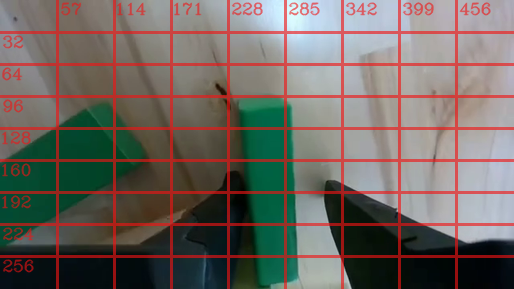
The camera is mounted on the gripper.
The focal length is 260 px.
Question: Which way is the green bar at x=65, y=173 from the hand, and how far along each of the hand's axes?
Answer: 76 millimeters to the left / 17 millimeters up / 19 millimeters back.

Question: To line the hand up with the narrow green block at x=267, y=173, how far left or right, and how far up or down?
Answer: 9 millimeters to the left / 19 millimeters up.

